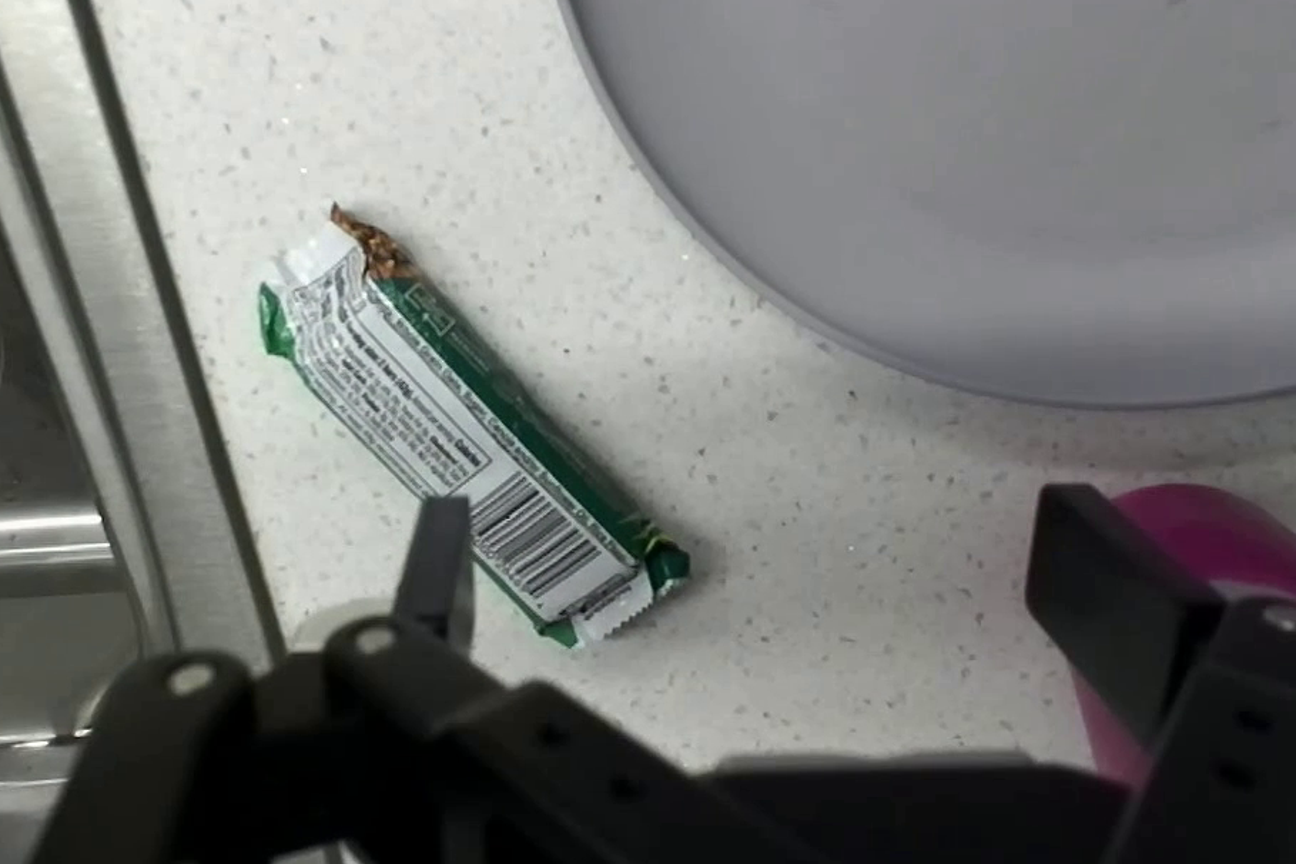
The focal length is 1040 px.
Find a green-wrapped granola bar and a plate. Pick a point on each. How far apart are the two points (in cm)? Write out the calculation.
Green-wrapped granola bar: at (398, 367), depth ≈ 26.0 cm
Plate: at (1051, 139), depth ≈ 23.5 cm
Difference in the image plane ≈ 16.0 cm
Depth difference = 26.0 − 23.5 = 2.5 cm
Total distance = √(difference in the image plane² + depth difference²) = √(16.0² + 2.5²) = 16.2 cm
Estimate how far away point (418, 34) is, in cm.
25.3
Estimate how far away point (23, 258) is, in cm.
29.5
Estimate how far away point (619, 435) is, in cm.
28.5
